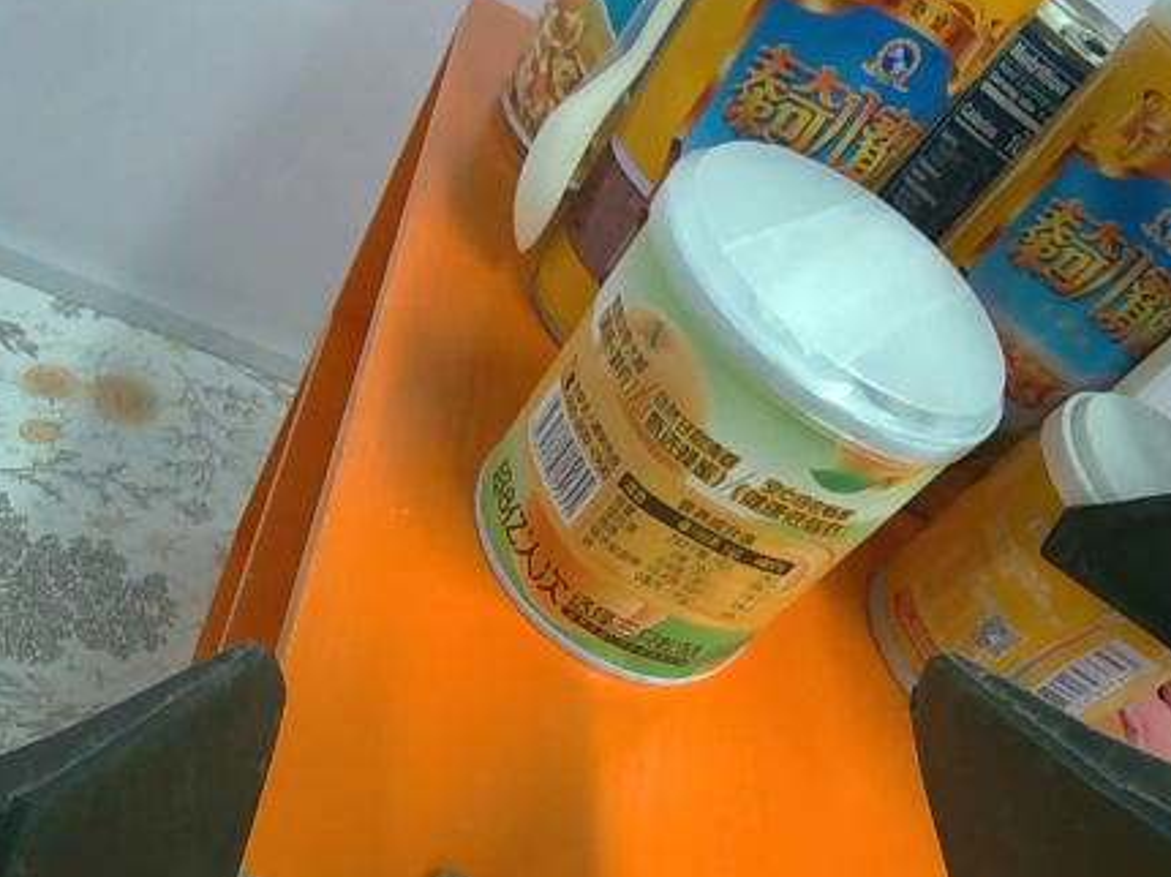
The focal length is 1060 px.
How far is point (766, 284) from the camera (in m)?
0.172
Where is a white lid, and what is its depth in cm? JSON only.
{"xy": [826, 295], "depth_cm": 17.9}
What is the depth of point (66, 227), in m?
0.653
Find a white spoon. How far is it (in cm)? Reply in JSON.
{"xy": [570, 126], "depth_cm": 25.9}
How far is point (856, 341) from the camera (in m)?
0.176
